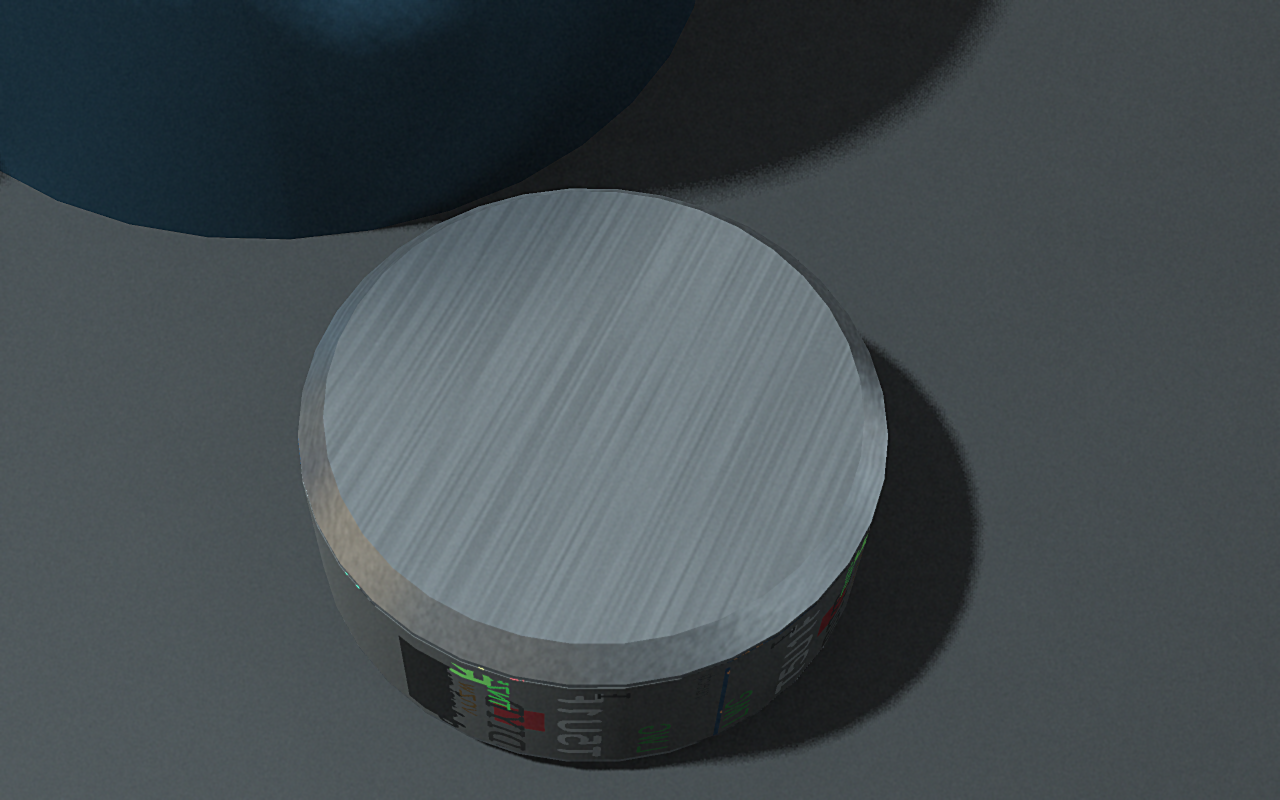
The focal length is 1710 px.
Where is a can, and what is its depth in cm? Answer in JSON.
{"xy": [591, 471], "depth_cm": 23.8}
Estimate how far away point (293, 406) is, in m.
0.283
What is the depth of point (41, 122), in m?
0.286
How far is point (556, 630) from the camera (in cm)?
22.4
